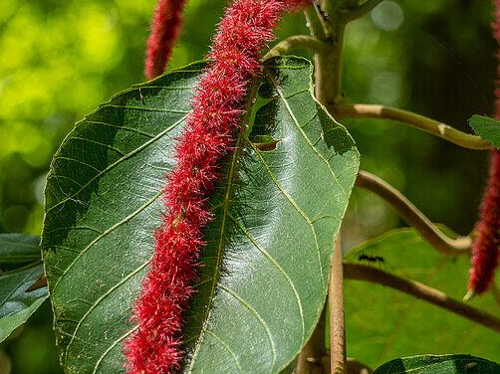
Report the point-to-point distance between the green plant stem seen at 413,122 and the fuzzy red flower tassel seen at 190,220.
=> 177 mm.
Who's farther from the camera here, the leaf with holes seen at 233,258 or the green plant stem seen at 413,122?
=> The green plant stem.
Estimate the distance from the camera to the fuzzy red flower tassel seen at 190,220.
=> 413 mm.
